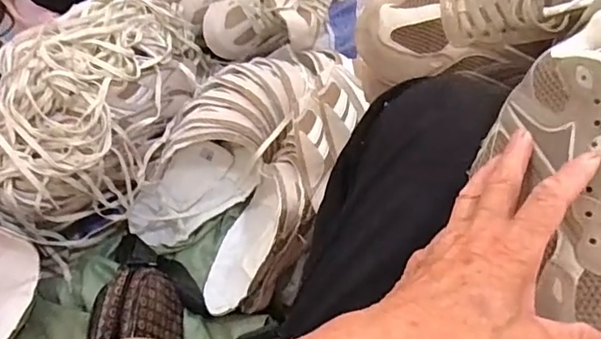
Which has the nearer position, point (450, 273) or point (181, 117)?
point (450, 273)

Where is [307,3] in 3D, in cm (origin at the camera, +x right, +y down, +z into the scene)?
(1.1, -27.5, 88.3)

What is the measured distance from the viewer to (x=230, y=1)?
2.926ft

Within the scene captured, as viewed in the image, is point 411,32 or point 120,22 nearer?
point 411,32

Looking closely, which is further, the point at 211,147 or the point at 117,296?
the point at 211,147

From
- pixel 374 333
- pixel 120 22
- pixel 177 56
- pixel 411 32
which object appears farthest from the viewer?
pixel 177 56

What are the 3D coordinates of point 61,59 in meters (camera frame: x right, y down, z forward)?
(-0.308, -0.141, 0.684)

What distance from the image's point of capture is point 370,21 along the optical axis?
1.611 ft

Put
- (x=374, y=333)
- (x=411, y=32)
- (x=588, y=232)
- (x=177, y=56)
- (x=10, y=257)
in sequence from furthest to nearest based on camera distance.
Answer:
1. (x=177, y=56)
2. (x=10, y=257)
3. (x=411, y=32)
4. (x=588, y=232)
5. (x=374, y=333)

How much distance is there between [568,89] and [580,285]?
11.5cm

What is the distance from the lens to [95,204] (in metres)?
0.769

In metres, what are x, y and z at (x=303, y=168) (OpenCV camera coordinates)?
(0.004, -0.002, 0.684)

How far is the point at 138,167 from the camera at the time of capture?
0.769 meters

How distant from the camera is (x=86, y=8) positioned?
2.468 feet

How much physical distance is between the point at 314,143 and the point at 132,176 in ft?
0.901

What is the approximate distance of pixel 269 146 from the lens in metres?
0.790

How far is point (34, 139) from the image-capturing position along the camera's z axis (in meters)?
0.667

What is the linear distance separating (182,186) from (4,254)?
10.81 inches

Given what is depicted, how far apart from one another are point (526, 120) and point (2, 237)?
1.911 ft

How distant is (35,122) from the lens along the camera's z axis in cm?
68.1

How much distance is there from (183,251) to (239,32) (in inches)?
14.97

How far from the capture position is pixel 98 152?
2.291ft

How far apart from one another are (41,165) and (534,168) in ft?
1.981
